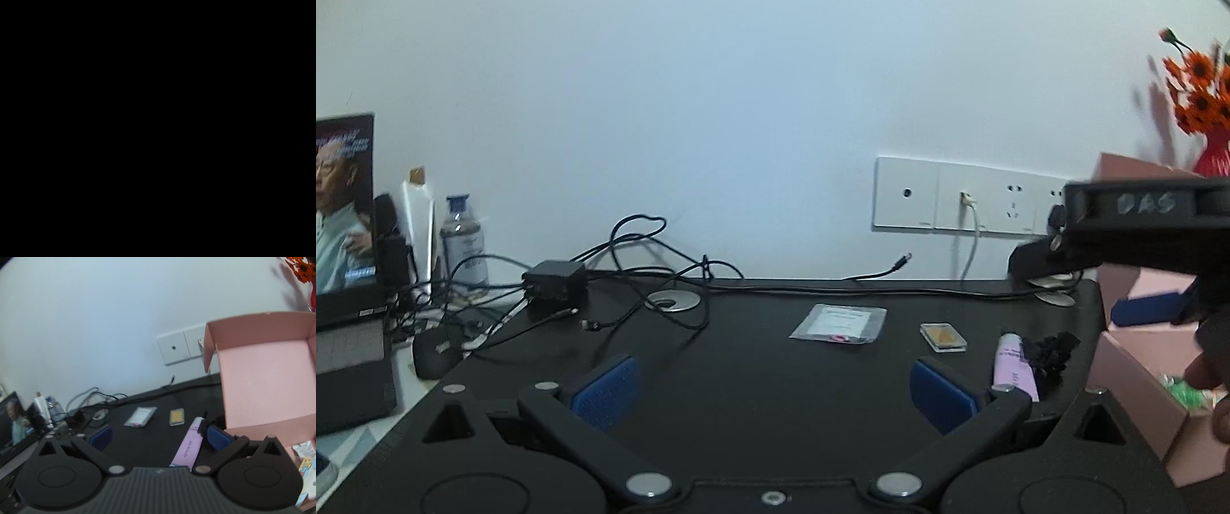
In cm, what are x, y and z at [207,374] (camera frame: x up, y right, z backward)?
(5.8, 16.4, -47.0)

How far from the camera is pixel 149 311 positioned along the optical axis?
402 millimetres

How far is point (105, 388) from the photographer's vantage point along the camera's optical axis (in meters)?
0.537

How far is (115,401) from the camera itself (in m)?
0.513

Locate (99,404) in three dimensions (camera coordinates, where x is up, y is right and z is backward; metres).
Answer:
(-0.048, -0.225, -0.524)

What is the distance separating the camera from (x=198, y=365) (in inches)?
18.30

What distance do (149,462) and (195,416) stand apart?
13.8 cm

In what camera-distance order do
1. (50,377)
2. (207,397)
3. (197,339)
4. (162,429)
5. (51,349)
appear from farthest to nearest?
(50,377)
(51,349)
(197,339)
(207,397)
(162,429)

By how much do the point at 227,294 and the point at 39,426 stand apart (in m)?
0.934

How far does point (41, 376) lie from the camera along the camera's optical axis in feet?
1.792

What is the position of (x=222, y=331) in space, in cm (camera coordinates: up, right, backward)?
(7.6, 8.1, -16.2)

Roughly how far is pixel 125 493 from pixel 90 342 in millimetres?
523

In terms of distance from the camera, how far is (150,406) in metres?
0.405

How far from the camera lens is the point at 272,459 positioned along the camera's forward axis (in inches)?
2.01

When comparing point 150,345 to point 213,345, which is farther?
point 150,345

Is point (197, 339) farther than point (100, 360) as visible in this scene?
No

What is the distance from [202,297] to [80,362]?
1.598 ft

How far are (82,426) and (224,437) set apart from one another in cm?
45.8

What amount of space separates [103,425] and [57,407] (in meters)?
0.376

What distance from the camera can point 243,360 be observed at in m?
0.174

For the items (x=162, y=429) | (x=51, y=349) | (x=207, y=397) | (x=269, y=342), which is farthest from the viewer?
(x=51, y=349)

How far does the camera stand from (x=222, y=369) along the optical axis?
0.610 feet
